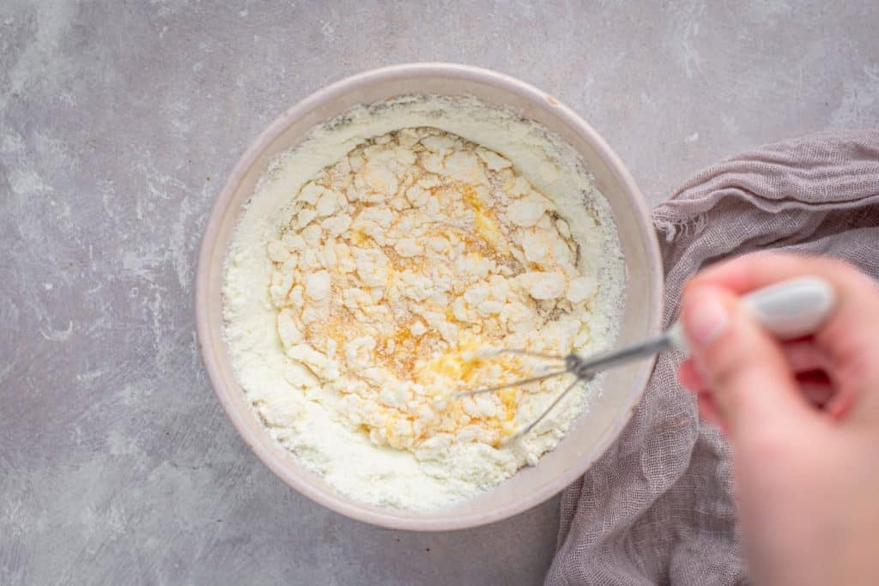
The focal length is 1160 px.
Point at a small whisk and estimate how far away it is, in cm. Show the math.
Pixel: (763, 305)
Edges: (451, 395), (834, 295)
Apparent size = sqrt((834 - 451)^2 + (395 - 295)^2) = 396 px
Actual size: about 15.1 cm
Distance from the camera = focal length * actual size / apparent size = 1160 * 15.1 / 396 = 44.2 cm
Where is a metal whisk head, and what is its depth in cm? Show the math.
Pixel: (572, 367)
Edges: (451, 397), (671, 339)
Apparent size = sqrt((671 - 451)^2 + (397 - 339)^2) = 228 px
Actual size: about 9.3 cm
Distance from the camera = focal length * actual size / apparent size = 1160 * 9.3 / 228 = 47.3 cm
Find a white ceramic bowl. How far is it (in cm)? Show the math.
Pixel: (631, 323)
Edges: (258, 141), (621, 429)
Apparent size = sqrt((621 - 258)^2 + (429 - 141)^2) = 463 px
Actual size: about 22.4 cm
Distance from the camera = focal length * actual size / apparent size = 1160 * 22.4 / 463 = 56.1 cm
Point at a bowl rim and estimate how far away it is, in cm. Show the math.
Pixel: (211, 251)
Edges: (313, 498), (517, 79)
Apparent size = sqrt((517 - 313)^2 + (498 - 79)^2) = 466 px
Actual size: about 22.3 cm
Distance from the camera = focal length * actual size / apparent size = 1160 * 22.3 / 466 = 55.5 cm
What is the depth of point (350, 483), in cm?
58.8
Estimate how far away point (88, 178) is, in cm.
63.0
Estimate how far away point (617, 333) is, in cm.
59.0
